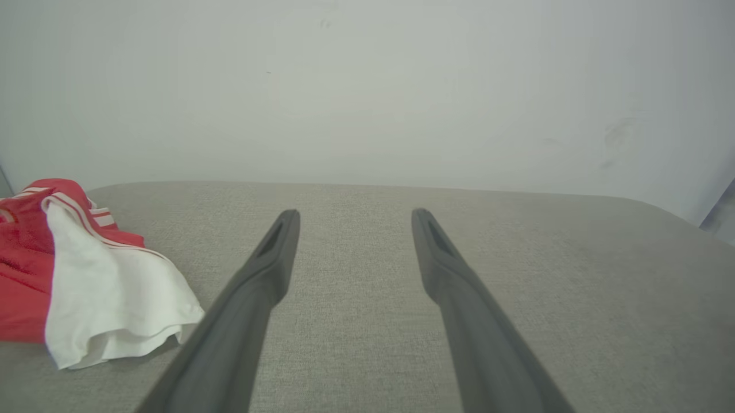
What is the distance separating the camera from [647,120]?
67.4cm

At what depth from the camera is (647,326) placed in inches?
10.06

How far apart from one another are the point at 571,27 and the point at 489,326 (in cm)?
73.7

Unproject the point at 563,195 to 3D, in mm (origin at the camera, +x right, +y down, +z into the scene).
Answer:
(371, -4, 521)

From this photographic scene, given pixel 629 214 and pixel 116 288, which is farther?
pixel 629 214

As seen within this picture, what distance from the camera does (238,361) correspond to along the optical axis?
0.205 ft

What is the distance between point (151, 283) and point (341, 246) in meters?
0.175

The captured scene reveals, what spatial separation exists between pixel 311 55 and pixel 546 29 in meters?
0.476

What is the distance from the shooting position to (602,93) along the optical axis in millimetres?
629

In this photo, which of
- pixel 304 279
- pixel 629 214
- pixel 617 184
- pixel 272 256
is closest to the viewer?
pixel 272 256

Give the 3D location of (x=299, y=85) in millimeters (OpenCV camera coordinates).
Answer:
(-132, -222, 554)

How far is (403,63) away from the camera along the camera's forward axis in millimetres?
556

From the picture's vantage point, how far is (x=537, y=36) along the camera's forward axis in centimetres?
55.6

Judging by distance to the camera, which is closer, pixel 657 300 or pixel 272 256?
pixel 272 256

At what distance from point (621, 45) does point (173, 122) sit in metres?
0.963

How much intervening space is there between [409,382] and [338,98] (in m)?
0.511

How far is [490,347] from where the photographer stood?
57 millimetres

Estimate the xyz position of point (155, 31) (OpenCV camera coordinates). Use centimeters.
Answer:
(-37.7, -29.9, 48.4)

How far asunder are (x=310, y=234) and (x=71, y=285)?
204 mm

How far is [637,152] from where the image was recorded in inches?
28.17

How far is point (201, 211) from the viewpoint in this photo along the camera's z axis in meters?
0.364

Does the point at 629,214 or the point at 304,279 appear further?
the point at 629,214

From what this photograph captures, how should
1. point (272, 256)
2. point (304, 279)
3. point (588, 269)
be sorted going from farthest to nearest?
point (588, 269) → point (304, 279) → point (272, 256)
